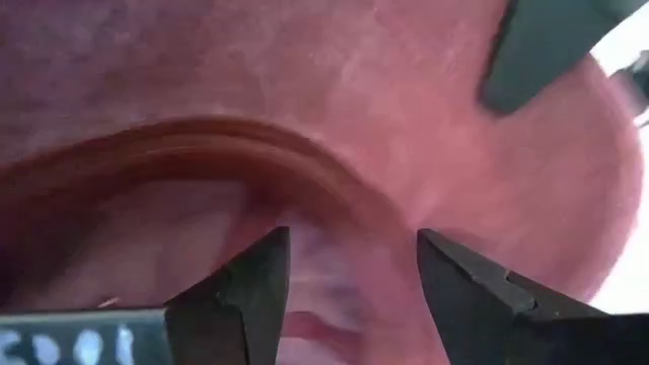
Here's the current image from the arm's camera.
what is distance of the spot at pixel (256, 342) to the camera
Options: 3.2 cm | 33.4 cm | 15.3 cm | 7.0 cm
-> 7.0 cm
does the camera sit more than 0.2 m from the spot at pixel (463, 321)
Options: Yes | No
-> No
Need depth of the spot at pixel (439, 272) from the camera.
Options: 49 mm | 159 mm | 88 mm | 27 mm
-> 88 mm
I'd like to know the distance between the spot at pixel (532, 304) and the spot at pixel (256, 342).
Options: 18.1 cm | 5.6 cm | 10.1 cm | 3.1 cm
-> 5.6 cm
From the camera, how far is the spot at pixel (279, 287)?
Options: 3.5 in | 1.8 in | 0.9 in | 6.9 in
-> 3.5 in
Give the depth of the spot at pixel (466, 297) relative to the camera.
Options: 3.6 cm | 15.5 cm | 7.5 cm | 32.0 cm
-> 7.5 cm
